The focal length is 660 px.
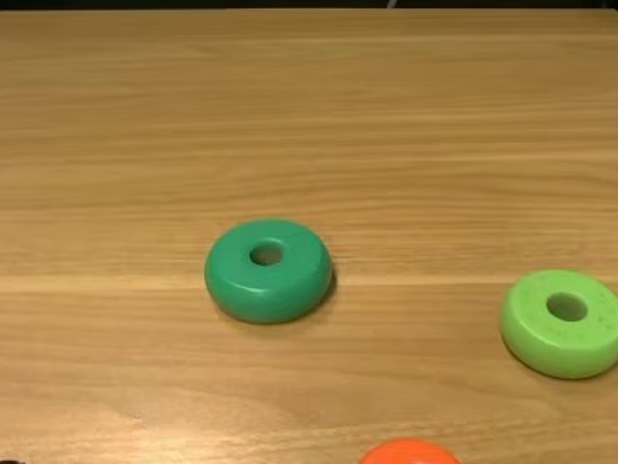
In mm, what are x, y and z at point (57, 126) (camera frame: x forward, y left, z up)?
(435, 162, 68)

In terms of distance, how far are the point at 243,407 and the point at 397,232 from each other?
0.427ft

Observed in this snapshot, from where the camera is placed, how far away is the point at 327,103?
0.45 metres

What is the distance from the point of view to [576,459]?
232mm

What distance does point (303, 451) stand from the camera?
240mm

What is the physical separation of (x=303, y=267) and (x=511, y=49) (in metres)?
0.32

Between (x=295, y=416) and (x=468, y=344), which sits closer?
(x=295, y=416)

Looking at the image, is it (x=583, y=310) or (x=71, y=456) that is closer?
(x=71, y=456)

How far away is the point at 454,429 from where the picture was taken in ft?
0.80

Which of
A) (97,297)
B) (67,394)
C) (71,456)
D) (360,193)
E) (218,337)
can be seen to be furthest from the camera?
(360,193)

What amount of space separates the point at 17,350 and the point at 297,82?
0.28 metres

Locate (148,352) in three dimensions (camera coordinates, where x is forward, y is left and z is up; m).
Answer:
(0.281, 0.069, -0.052)

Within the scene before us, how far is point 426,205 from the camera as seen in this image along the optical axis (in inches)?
14.11

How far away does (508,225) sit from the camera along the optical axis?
0.34m

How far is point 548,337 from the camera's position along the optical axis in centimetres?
25.5

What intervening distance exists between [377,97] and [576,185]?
15.1 cm

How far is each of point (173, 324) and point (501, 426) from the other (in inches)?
5.77

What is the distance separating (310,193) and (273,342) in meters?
0.11

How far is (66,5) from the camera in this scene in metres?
0.62

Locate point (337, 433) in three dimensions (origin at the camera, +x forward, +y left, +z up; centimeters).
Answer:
(24.6, -1.1, -7.7)

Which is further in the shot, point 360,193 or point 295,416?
point 360,193

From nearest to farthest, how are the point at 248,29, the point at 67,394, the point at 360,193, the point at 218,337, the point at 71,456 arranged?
1. the point at 71,456
2. the point at 67,394
3. the point at 218,337
4. the point at 360,193
5. the point at 248,29

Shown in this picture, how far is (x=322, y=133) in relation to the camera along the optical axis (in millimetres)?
421
